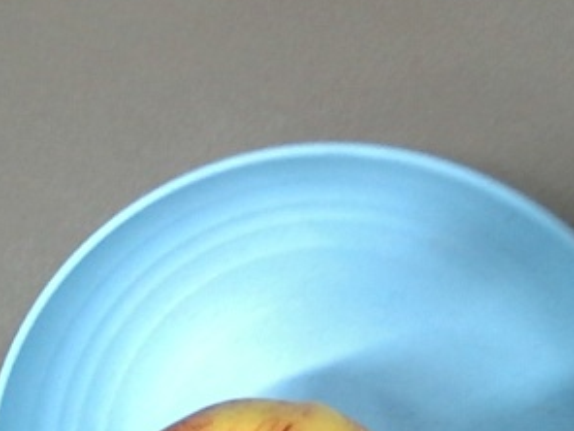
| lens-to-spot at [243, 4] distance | 23.5 centimeters |
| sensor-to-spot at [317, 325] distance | 22.2 centimeters |
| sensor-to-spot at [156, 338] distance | 22.5 centimeters |
